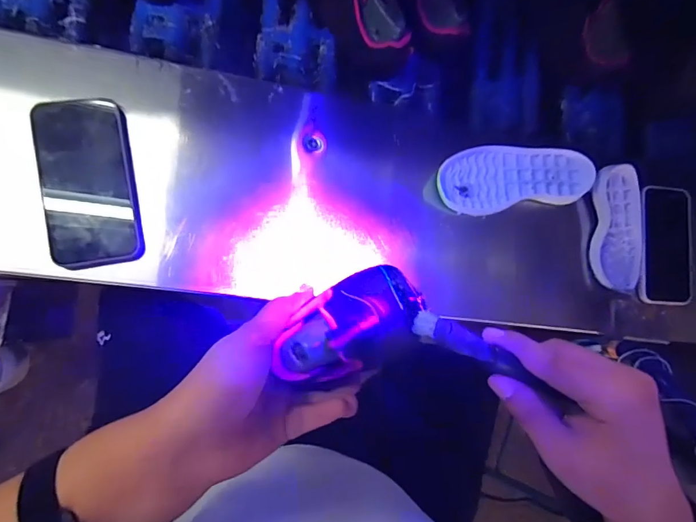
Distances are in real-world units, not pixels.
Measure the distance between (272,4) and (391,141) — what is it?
0.270 meters

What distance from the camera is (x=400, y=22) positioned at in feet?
1.529

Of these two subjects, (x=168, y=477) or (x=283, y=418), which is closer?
(x=168, y=477)

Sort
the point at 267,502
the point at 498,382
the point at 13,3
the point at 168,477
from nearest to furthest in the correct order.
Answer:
the point at 168,477, the point at 498,382, the point at 267,502, the point at 13,3

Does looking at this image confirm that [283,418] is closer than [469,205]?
Yes

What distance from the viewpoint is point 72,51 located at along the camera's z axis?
440mm

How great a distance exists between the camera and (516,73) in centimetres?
58.1

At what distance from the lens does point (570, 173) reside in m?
0.522

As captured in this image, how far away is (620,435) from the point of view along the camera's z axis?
24.2 centimetres

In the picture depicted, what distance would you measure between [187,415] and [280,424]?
72 mm

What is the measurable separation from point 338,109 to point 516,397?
20.70 inches

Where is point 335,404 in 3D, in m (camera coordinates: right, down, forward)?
(-0.008, 0.092, 0.268)

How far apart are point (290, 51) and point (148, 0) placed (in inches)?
6.67

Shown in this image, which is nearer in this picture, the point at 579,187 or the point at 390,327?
the point at 390,327

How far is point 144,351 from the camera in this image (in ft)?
1.898

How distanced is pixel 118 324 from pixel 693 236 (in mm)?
766

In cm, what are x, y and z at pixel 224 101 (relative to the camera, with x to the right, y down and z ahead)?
(-13.6, -17.7, 47.5)

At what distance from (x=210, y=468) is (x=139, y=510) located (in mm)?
40

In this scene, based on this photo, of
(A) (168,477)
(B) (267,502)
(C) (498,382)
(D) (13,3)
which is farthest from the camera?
(D) (13,3)

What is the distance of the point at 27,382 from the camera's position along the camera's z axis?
1.086 meters

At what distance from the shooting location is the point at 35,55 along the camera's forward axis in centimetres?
43.4

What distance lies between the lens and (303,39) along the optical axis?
528mm

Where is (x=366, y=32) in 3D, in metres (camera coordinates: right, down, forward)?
(0.023, -0.264, 0.489)
